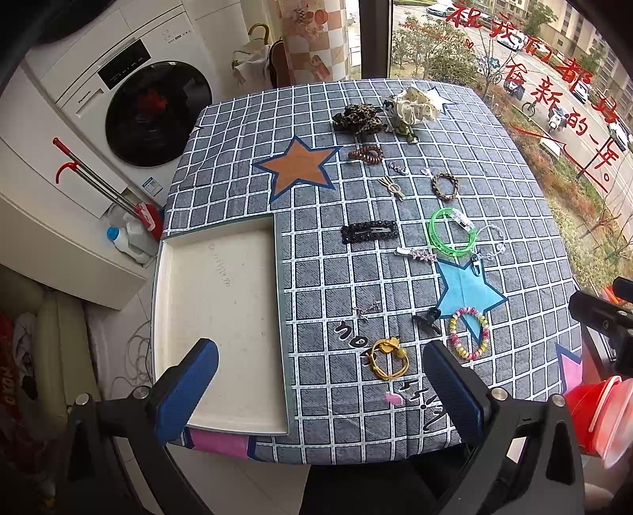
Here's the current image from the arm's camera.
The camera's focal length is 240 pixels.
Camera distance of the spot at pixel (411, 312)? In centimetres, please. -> 30.2 centimetres
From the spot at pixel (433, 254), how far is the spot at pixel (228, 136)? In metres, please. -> 0.473 metres
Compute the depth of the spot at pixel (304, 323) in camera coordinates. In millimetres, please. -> 315 millimetres
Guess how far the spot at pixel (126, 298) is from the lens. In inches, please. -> 38.1 inches
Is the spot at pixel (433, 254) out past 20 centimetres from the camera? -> yep
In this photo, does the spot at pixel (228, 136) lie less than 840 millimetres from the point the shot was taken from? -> yep
